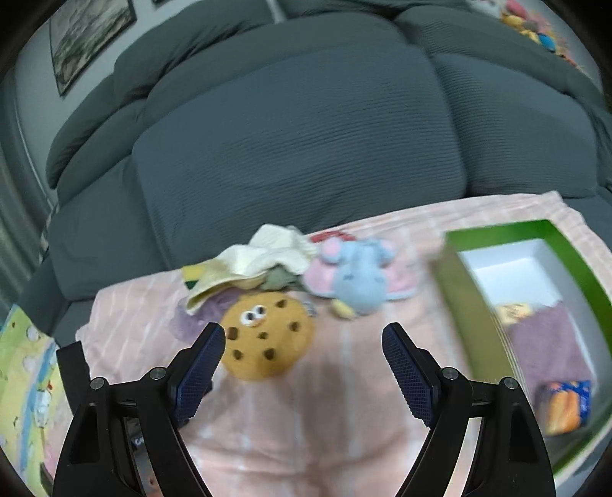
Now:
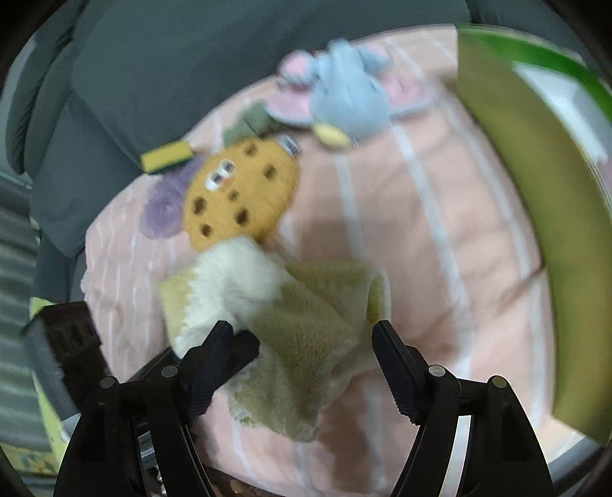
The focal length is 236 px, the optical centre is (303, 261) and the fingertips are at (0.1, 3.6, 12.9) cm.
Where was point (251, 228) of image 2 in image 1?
[275, 363]
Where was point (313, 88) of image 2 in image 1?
[336, 267]
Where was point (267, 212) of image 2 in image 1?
[290, 355]
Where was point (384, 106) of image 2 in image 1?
[383, 293]
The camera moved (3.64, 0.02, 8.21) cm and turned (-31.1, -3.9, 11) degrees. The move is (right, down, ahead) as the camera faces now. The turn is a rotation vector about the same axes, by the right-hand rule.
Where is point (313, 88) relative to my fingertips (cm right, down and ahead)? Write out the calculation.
In image 1: (336, 267)
Lens distortion: too large to triangulate
Estimated depth ≈ 15.3 cm
Right of the camera ≈ 0.8 cm
Down from the camera ≈ -13.9 cm
From the fingertips = (right, down, depth) − fingertips = (0.8, -13.9, 15.3) − (0.1, 3.6, 12.9) = (0.7, -17.5, 2.4) cm
If I closed now, would that point be between the fingertips? no
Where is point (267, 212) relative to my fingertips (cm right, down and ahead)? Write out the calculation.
In image 1: (290, 355)
Lens distortion: small
Corrected for the turn = (290, 355) rotated by (31.1, 3.9, -11) degrees = (312, 222)
Shift in x = 312 − 267 = 45 px
Pixels from centre = 312 − 303 = 9 px
Depth = (focal length × move right − pixels from centre × move ahead) ÷ shift = (236 × 3.64 − 9 × 8.21) ÷ 45 = (859.04 − 73.89) ÷ 45 = 785.15 ÷ 45 = 17.4 cm
Right of the camera = (x − centre x) × depth ÷ focal length = (267 − 303) × 17.4 ÷ 236 = -2.7 cm
Down from the camera = (y − centre y) × depth ÷ focal length = (212 − 261) × 17.4 ÷ 236 = -3.6 cm
From the fingertips = (right, down, depth) − fingertips = (-2.7, -3.6, 17.4) − (0.1, 3.6, 12.9) = (-2.8, -7.2, 4.5) cm
If I closed now, would that point be between the fingertips? no
